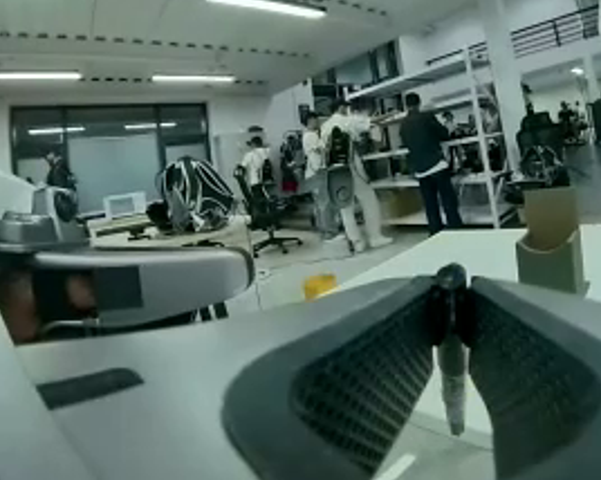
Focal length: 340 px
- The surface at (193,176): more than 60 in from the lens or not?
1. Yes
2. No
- 1
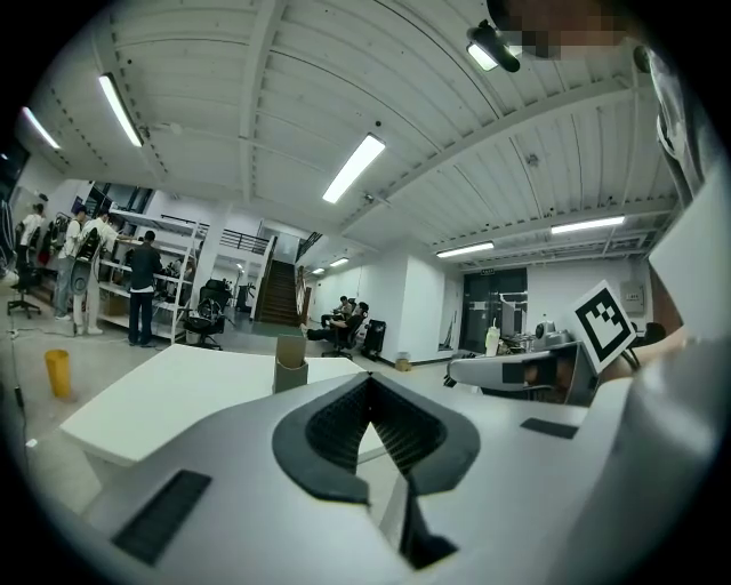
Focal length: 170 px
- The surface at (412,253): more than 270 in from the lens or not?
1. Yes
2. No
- 2
